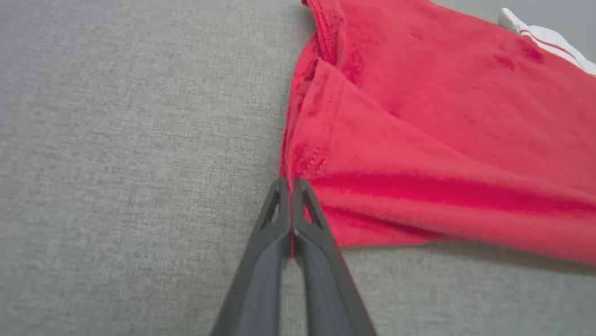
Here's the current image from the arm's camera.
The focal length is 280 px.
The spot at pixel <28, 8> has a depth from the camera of 16.4 cm.
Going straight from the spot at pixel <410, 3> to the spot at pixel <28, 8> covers 29.3 cm.
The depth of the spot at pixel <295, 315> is 11.8 cm.
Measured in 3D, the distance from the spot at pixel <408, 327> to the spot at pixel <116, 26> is 23.7 cm.
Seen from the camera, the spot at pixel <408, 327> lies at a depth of 12.8 cm.
